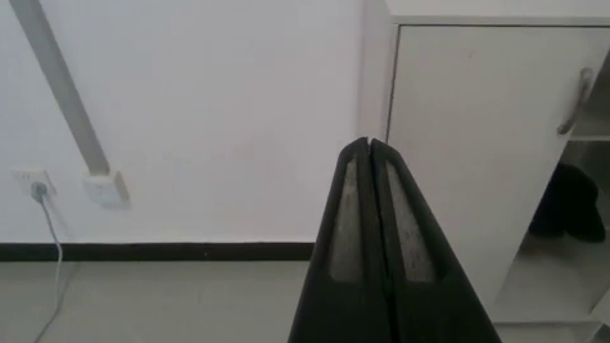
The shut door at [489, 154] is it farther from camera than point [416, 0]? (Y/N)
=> Y
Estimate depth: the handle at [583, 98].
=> ~0.449m
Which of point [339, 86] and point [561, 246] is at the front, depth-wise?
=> Point [339, 86]
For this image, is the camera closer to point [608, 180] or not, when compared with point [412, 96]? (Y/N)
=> N
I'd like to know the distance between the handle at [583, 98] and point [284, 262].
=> ~0.748m
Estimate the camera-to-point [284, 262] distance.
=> ~1.028m
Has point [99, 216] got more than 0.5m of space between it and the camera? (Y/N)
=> Y
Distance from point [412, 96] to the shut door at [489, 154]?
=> ~0.140m
